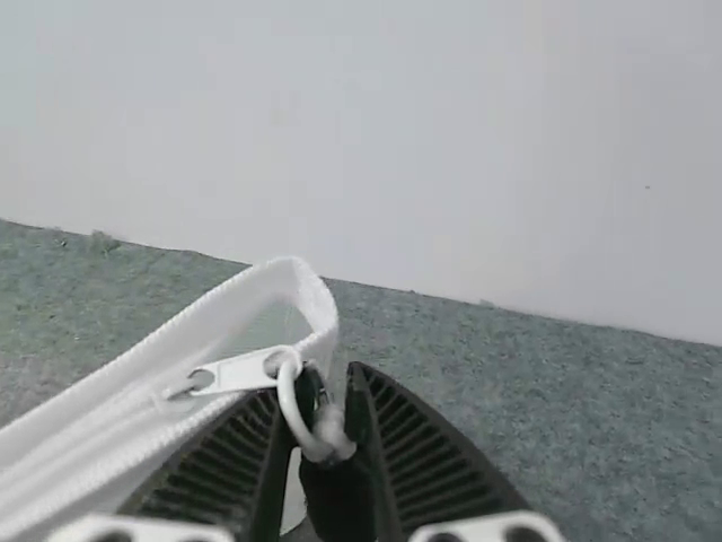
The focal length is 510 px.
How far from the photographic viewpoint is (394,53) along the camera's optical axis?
1.130ft

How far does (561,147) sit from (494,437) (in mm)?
195

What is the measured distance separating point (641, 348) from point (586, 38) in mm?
219

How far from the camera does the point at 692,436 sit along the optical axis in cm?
31.8

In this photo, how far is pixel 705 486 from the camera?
29.1cm

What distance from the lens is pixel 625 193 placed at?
1.124ft

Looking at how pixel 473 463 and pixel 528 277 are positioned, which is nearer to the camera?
pixel 473 463

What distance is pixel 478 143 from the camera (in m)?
0.36

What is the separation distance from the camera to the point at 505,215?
1.262 feet

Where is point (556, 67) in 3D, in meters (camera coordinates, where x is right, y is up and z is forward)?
(0.114, 0.125, 0.312)

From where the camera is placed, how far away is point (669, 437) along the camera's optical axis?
31.8cm

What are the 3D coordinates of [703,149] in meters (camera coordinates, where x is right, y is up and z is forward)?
(0.202, 0.074, 0.310)

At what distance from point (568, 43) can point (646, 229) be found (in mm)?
138

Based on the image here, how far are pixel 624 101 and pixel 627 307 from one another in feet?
0.53

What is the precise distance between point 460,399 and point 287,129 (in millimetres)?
246

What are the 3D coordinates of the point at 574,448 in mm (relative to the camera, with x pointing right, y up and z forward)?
(125, -108, 314)

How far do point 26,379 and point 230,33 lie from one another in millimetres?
301

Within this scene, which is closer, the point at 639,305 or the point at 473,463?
the point at 473,463

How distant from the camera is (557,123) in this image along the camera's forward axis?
13.04 inches

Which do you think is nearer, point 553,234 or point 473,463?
point 473,463

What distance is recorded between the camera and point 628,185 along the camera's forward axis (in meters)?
0.34
